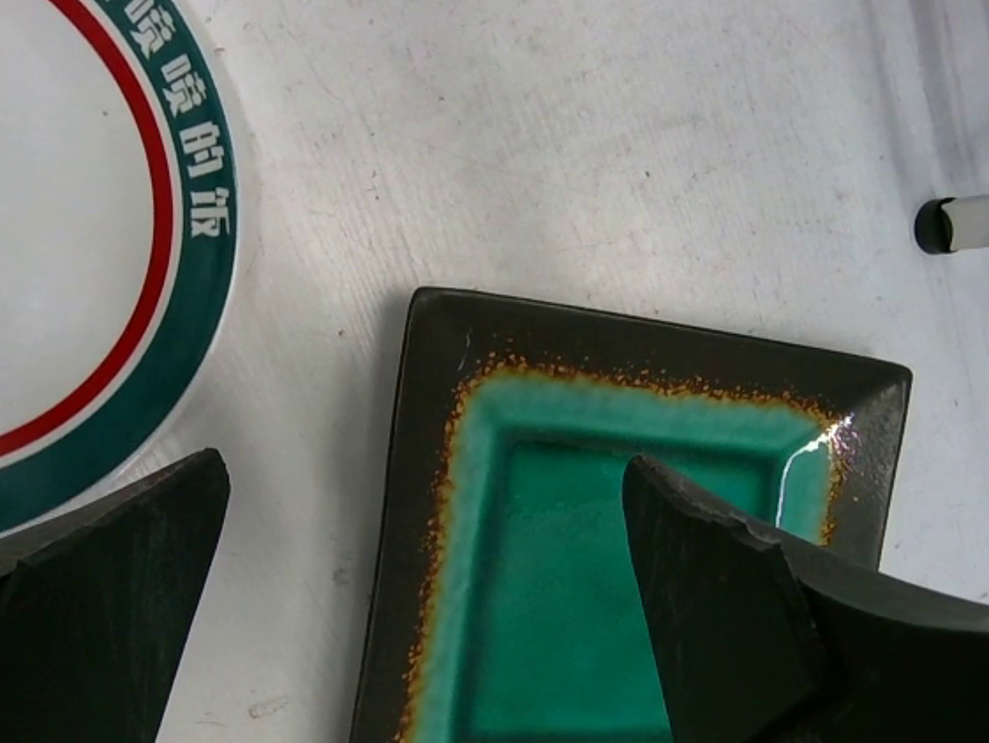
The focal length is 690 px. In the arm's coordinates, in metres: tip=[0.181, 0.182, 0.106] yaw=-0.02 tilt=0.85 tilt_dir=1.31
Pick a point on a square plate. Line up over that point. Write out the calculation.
Square plate: at (508, 692)
Going straight down, the gripper lands at: (363, 421)
Offset right in the picture ≈ 0.052 m
Offset up in the picture ≈ -0.100 m
Picture right, in the arm's axes = (cos(yaw), sin(yaw)) = (cos(-0.02), sin(-0.02)) = (1.000, -0.020)
Picture up, in the arm's axes = (-sin(yaw), cos(yaw)) = (0.020, 1.000)
Move = offset right × picture right + offset up × picture up = 0.052 × (1.000, -0.020) + (-0.100) × (0.020, 1.000) = (0.050, -0.101) m
Goal = tip + move = (0.181, 0.182) + (0.050, -0.101) = (0.231, 0.081) m
Length of the move = √(0.050² + (-0.101)²) = 0.113 m
Lined up to begin with (within 0.02 m)? 0.113 ≥ 0.02, so no
